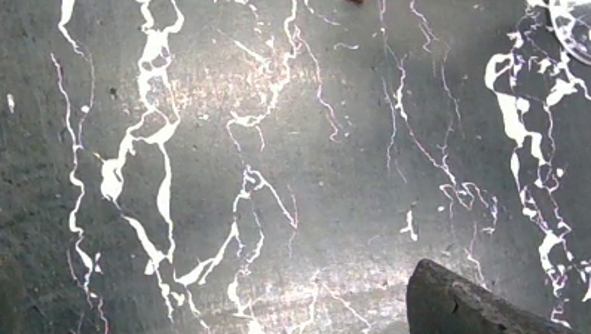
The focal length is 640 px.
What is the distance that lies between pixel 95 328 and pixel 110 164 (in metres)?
0.085

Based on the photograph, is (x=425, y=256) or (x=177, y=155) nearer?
(x=177, y=155)

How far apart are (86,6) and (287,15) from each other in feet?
0.340

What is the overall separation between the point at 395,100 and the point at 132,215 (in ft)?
0.501

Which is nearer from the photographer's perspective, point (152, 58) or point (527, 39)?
point (152, 58)

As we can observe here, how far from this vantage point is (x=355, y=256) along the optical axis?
0.348 m

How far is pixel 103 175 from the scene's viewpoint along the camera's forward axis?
32.0 centimetres

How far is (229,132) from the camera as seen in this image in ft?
1.099

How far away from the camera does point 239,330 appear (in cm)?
33.4

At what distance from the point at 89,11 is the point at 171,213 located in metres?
0.111

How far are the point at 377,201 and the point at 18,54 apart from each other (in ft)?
0.662

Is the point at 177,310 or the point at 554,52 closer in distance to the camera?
the point at 177,310

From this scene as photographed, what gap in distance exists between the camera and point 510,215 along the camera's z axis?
368mm

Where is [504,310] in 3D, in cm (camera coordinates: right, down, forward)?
(3.4, 2.4, 11.0)

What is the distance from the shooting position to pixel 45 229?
0.314m

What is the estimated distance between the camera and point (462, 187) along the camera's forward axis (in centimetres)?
36.2

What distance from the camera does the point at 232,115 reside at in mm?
335

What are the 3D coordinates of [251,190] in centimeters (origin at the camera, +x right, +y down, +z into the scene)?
(-2.4, 1.3, 33.7)

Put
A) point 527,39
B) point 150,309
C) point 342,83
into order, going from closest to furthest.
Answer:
point 150,309
point 342,83
point 527,39

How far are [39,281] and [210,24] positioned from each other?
0.520 ft

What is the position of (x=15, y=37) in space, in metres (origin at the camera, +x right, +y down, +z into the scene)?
(-0.141, -0.065, 0.312)

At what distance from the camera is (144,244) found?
0.324 meters

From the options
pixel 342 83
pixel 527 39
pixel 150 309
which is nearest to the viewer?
pixel 150 309
